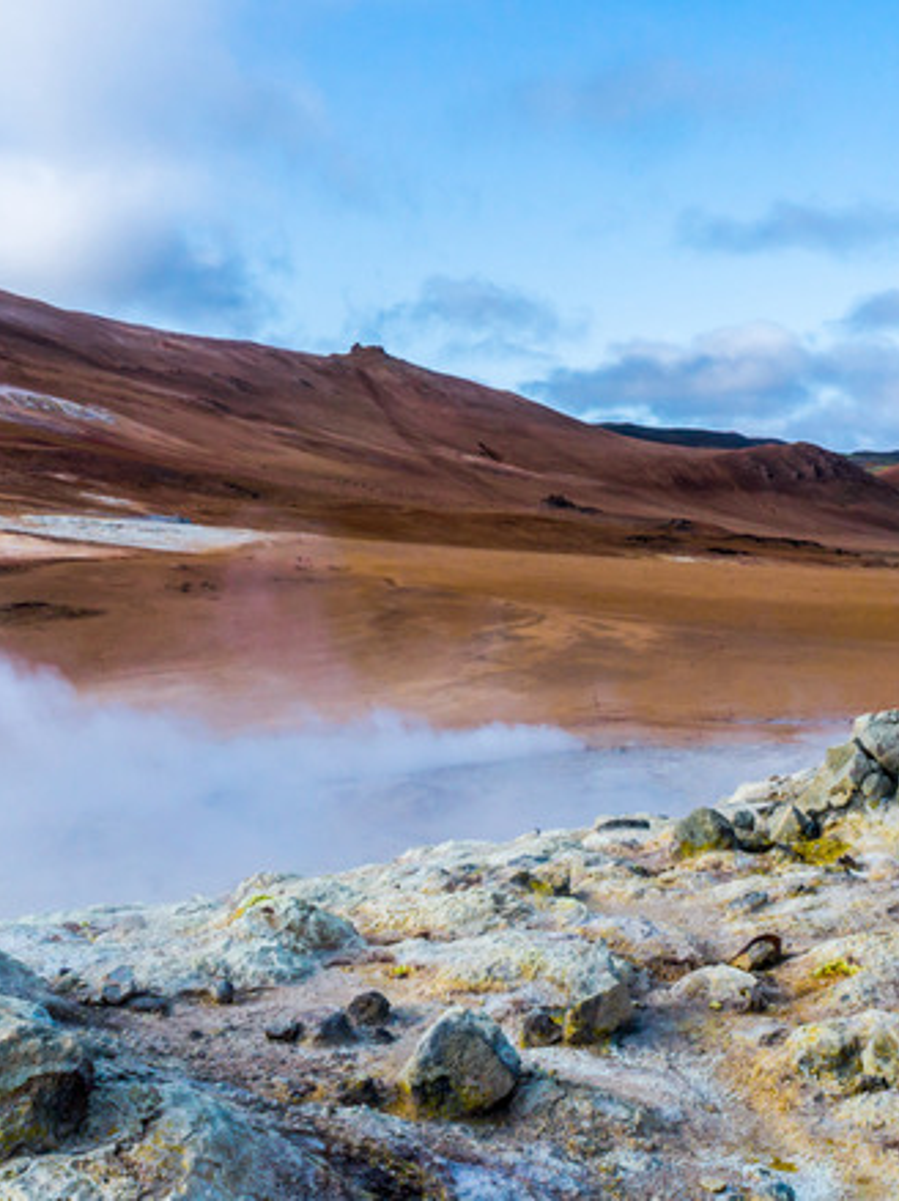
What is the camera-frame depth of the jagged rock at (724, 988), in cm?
411.3
